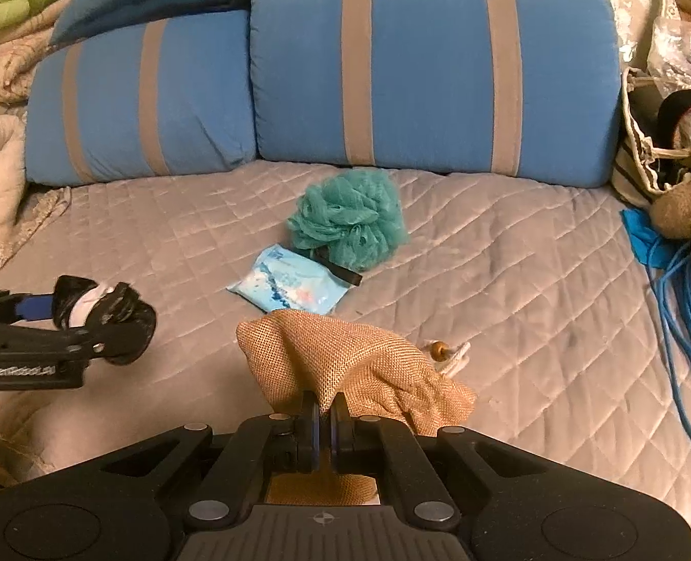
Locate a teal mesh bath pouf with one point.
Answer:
(349, 217)

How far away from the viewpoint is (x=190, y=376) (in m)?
0.309

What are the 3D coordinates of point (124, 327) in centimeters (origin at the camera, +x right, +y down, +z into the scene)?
(-12.0, 2.4, 18.3)

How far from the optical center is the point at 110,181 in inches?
26.70

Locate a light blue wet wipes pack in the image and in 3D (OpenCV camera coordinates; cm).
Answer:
(287, 286), at (-5.5, 0.6, 36.3)

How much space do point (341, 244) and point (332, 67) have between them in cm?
29.9

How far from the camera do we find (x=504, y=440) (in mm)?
239

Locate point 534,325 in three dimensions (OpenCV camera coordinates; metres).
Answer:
(0.169, 0.038, 0.312)

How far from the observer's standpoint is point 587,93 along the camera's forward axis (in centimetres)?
40.4

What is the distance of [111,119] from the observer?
0.573 m

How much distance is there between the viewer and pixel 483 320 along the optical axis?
1.060 ft

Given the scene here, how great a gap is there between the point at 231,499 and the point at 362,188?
332mm

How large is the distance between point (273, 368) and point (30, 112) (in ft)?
2.891

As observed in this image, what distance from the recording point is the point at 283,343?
0.509 feet

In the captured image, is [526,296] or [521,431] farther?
[526,296]

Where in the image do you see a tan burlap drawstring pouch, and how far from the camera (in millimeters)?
(354, 363), 129 millimeters

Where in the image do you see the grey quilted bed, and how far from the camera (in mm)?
[507,271], 366 mm

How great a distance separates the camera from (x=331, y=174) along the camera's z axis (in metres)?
0.564

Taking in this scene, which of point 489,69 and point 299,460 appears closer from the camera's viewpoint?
point 299,460

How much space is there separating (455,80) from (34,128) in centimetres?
82.4
